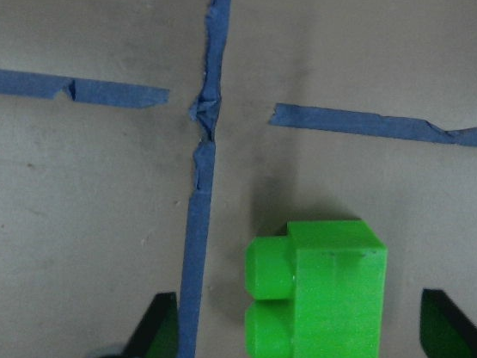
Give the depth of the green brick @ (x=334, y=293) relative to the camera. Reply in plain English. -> Close to 16 centimetres.
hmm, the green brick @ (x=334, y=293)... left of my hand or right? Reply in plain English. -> Should be right.
